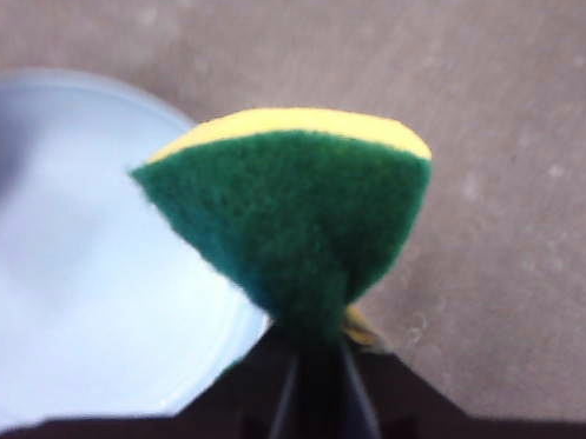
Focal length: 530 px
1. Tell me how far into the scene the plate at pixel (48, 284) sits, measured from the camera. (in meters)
0.355 m.
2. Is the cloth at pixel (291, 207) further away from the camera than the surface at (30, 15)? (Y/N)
N.
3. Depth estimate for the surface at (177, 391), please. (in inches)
13.0 in.
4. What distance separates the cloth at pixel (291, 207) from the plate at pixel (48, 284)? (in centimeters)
30.7 cm.
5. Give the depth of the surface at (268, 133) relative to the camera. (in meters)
0.095 m.
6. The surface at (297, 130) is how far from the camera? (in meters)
0.105 m.
